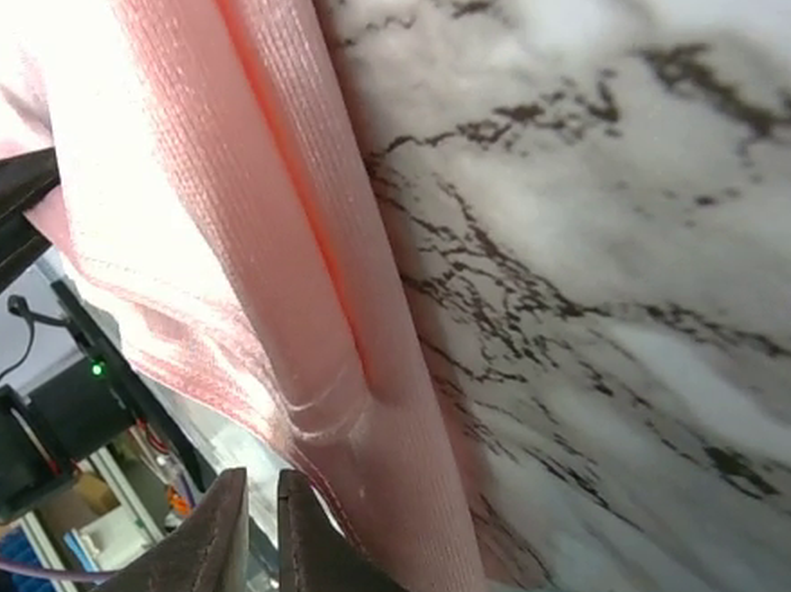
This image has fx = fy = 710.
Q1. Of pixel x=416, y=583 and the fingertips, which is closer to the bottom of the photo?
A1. Pixel x=416, y=583.

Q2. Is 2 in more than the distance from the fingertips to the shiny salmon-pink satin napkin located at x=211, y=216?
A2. No.

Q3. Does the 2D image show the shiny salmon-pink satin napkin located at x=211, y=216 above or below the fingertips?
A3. Above.

